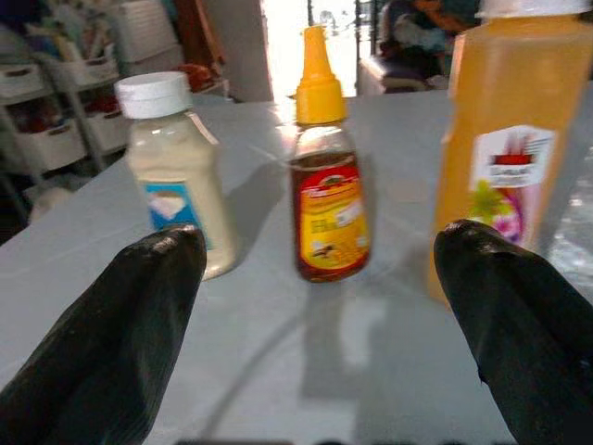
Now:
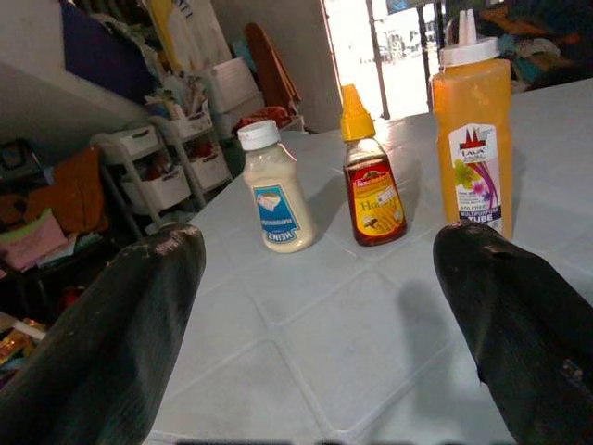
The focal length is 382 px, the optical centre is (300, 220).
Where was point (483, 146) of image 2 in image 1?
[527, 165]
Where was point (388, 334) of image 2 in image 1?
out of view
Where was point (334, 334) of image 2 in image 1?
out of view
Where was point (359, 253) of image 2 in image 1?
[302, 290]
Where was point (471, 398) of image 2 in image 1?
out of view
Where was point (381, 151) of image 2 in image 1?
[349, 146]
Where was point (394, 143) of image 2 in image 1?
hidden
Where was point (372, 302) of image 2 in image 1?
[326, 393]
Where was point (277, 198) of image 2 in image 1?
[180, 202]
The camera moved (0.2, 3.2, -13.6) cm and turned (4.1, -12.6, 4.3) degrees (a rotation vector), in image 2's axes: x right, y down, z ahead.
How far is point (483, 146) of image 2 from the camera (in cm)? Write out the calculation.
Match in image 1: (527, 165)
Lens distortion: small
Corrected for the turn = (527, 165) rotated by (-4.1, 12.6, -4.3) degrees = (652, 162)
Disparity in x = 652 - 483 = 169 px
Pixels from centre = 652 - 300 = 352 px
Depth = (focal length × move right - pixels from centre × move ahead) / disparity = (382 × 0.2 - 352 × (-13.6)) / 169 = (76.4 - (-4787.2)) / 169 = 4863.6 / 169 = 28.8 cm
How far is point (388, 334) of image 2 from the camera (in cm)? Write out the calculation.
Match in image 1: out of view, so can't triangulate
Depth ≈ 28.3 cm
